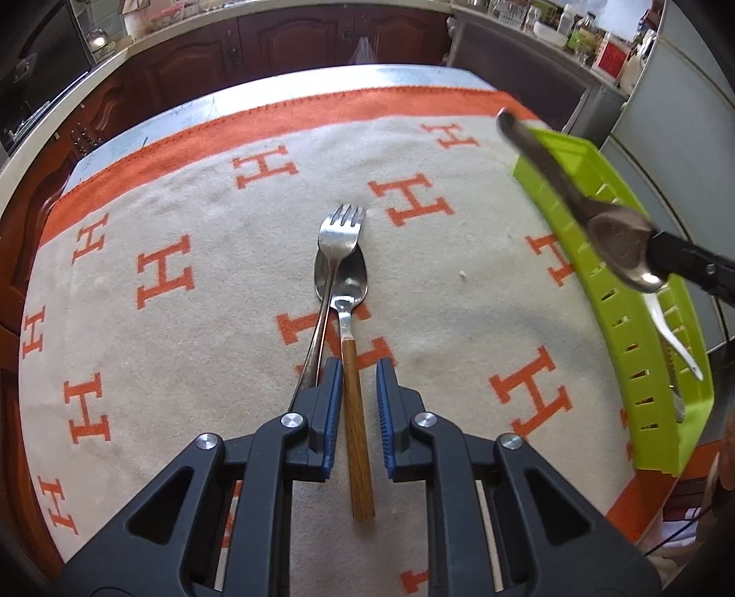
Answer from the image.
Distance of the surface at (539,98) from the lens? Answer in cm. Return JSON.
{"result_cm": 52.1}
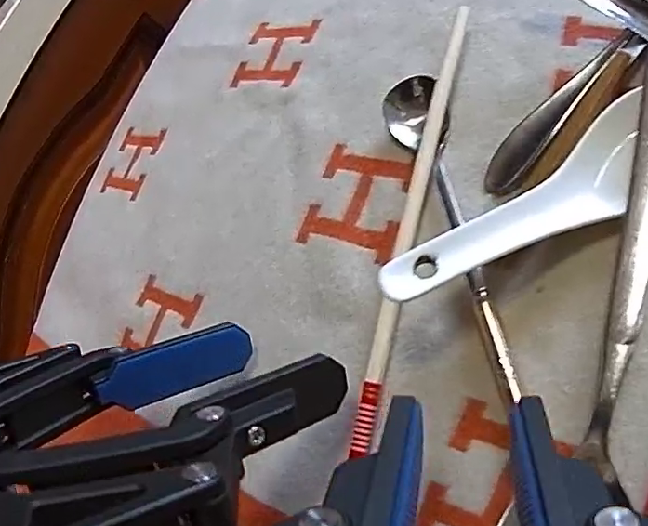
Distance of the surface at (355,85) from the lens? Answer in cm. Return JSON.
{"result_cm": 24.4}
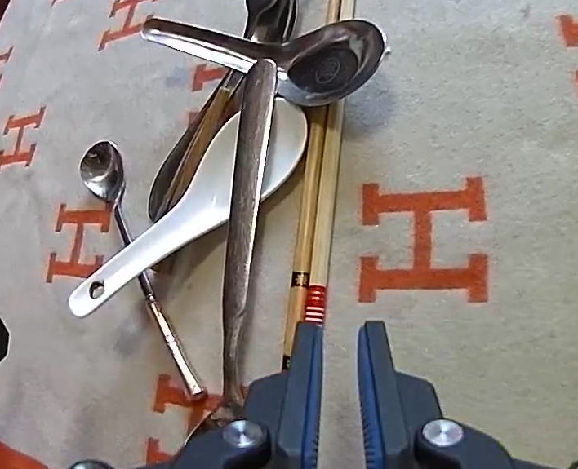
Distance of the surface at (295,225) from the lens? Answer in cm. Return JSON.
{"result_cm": 19.5}
